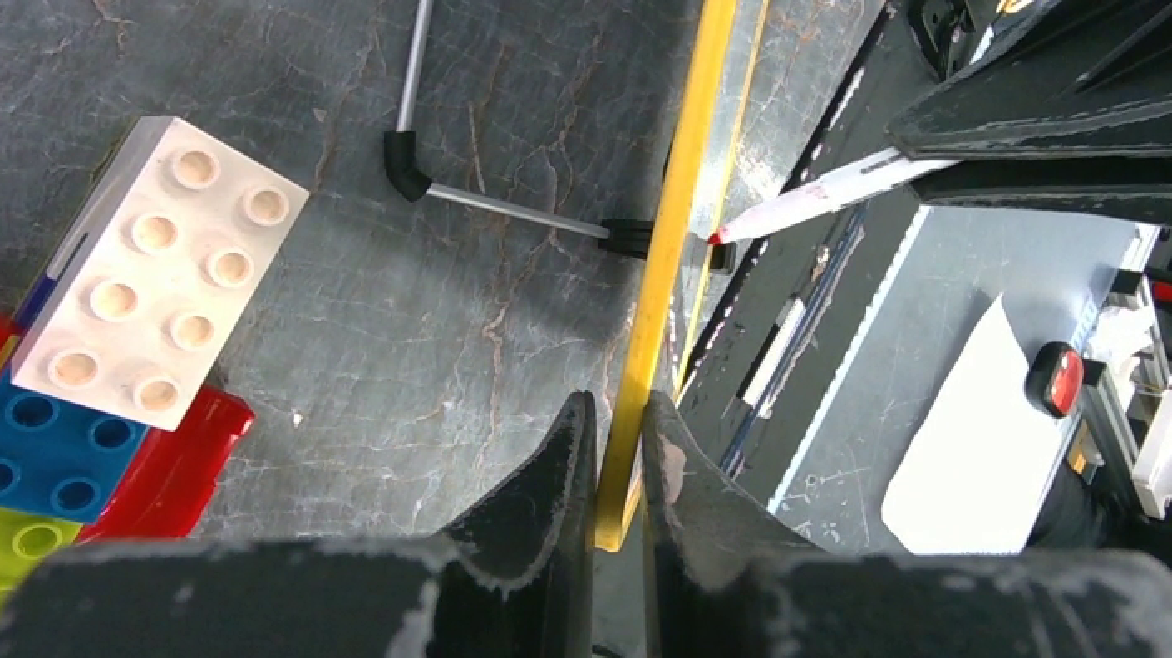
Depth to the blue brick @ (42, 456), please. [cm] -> Looks like 16.2 centimeters.
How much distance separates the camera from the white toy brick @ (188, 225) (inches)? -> Around 6.1 inches.
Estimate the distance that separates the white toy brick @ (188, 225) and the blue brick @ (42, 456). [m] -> Somewhere around 0.064 meters.
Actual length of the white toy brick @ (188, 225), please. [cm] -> 6.3 centimeters or so.
